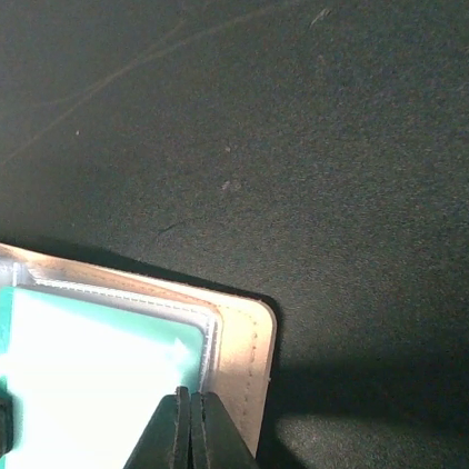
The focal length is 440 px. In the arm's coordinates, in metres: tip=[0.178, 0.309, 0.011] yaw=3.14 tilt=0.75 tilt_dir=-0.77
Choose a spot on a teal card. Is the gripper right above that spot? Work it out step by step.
Teal card: pixel (86, 369)
Going straight down, the gripper lands at: (205, 410)
Offset right in the picture ≈ -0.025 m
Offset up in the picture ≈ 0.009 m
Picture right, in the arm's axes = (cos(yaw), sin(yaw)) = (cos(3.14), sin(3.14)) = (-1.000, 0.002)
Picture up, in the arm's axes = (-sin(yaw), cos(yaw)) = (-0.002, -1.000)
Move = offset right × picture right + offset up × picture up = -0.025 × (-1.000, 0.002) + 0.009 × (-0.002, -1.000) = (0.025, -0.009) m
New position = tip + move = (0.178, 0.309) + (0.025, -0.009) = (0.203, 0.300) m
Length of the move = √(0.025² + (-0.009)²) = 0.027 m
Lined up (within 0.02 m)? 0.027 ≥ 0.02, so no
